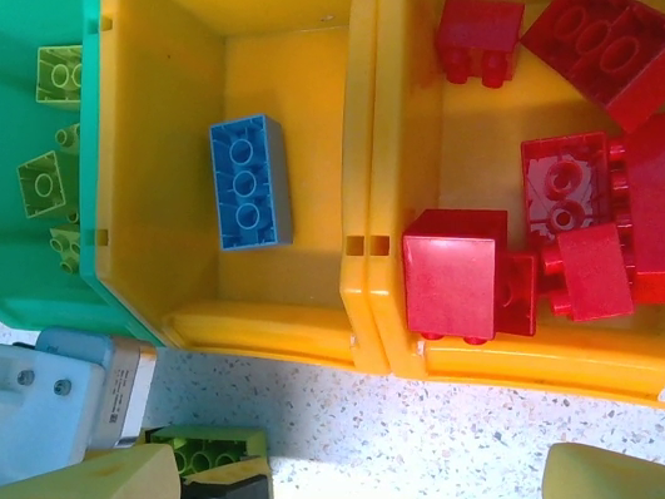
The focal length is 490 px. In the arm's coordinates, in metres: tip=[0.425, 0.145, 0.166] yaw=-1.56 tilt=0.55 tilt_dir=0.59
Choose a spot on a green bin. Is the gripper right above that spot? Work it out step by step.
Green bin: at (0, 168)
Where the gripper would land: (448, 368)
Offset right in the picture ≈ -0.250 m
Offset up in the picture ≈ 0.104 m
Picture right, in the arm's axes = (cos(yaw), sin(yaw)) = (cos(-1.56), sin(-1.56)) = (0.011, -1.000)
Picture up, in the arm's axes = (-sin(yaw), cos(yaw)) = (1.000, 0.011)
Move = offset right × picture right + offset up × picture up = -0.250 × (0.011, -1.000) + 0.104 × (1.000, 0.011) = (0.101, 0.251) m
Target = tip + move = (0.425, 0.145) + (0.101, 0.251) = (0.526, 0.396) m
Length of the move = √(0.101² + 0.251²) = 0.271 m
Lined up (within 0.02 m)? 0.271 ≥ 0.02, so no
